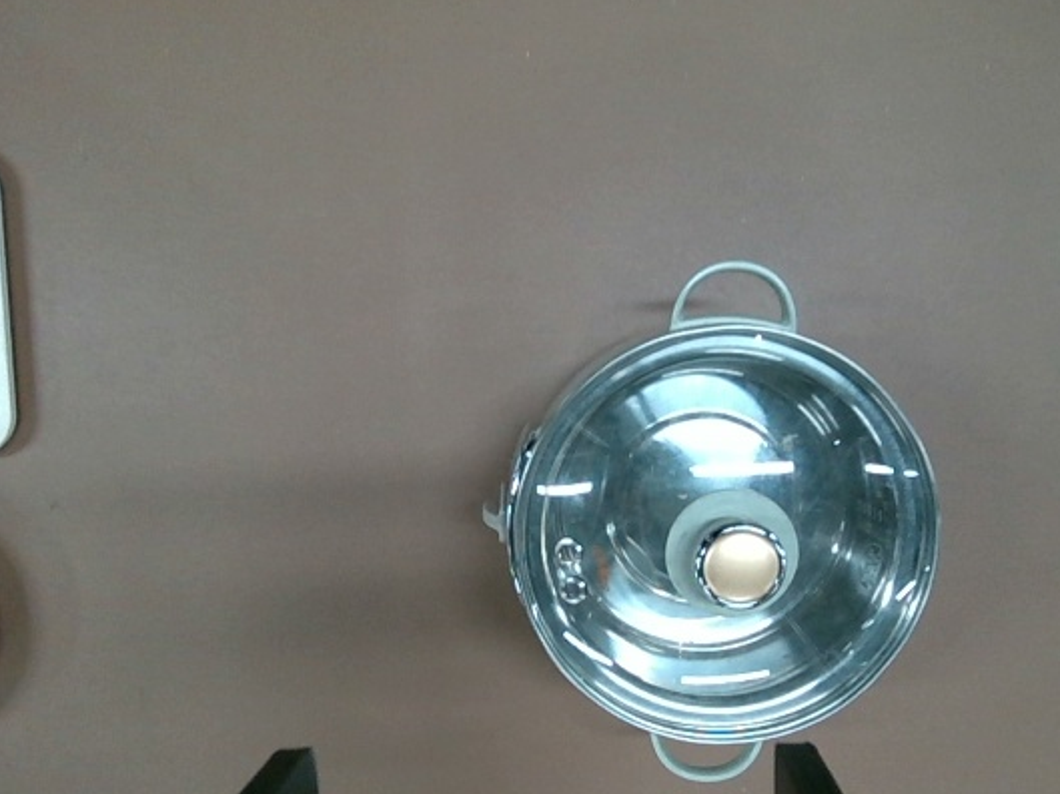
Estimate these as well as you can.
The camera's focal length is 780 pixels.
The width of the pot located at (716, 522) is 24.2 centimeters.
